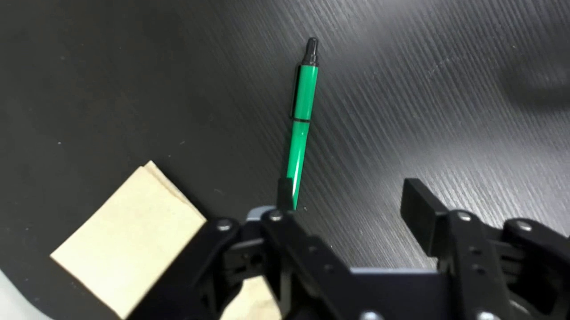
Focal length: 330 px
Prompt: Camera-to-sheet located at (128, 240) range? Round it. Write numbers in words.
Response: twenty-six centimetres

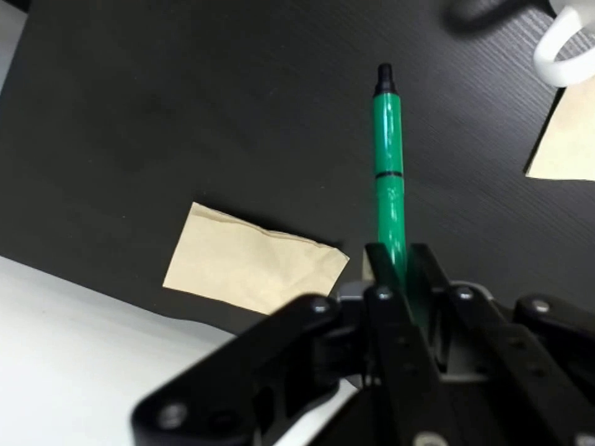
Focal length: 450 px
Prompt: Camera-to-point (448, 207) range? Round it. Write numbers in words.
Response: forty-five centimetres

